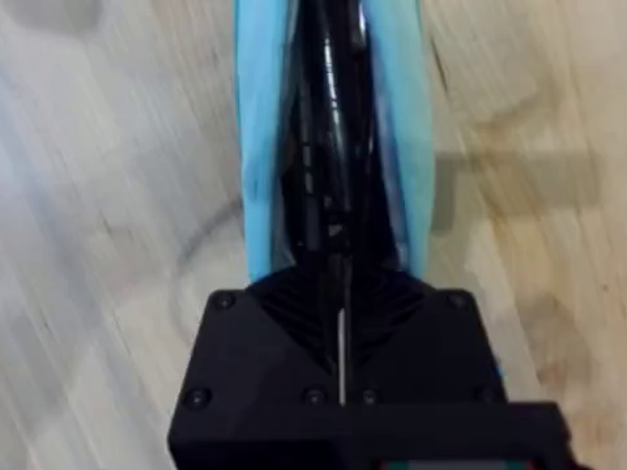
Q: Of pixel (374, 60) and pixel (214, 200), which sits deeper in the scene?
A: Pixel (214, 200) is the farther one.
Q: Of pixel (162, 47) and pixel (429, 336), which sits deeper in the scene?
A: Pixel (162, 47) is the farther one.
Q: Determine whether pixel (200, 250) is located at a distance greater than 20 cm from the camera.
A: Yes.
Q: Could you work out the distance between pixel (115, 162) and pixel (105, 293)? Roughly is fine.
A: Roughly 8 cm in a straight line.
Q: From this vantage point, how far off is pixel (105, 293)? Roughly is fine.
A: The depth is 30 cm.
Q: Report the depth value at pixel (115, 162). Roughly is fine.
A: Roughly 28 cm from the viewpoint.
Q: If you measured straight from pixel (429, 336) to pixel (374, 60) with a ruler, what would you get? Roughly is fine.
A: I get 12 cm.
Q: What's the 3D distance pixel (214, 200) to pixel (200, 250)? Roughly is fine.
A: I'd say 3 cm.
